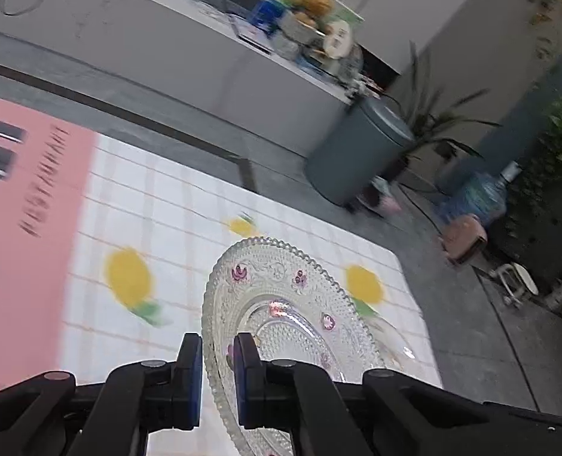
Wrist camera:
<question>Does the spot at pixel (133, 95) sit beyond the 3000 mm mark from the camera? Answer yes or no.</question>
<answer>No</answer>
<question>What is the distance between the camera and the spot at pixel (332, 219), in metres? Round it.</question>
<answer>1.65 m</answer>
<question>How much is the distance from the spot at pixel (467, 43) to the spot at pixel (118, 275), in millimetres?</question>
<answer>2029 mm</answer>
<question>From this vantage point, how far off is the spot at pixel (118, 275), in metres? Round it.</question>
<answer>0.38 m</answer>
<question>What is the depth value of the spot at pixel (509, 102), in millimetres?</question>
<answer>2165 mm</answer>
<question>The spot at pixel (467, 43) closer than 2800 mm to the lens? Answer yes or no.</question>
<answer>Yes</answer>
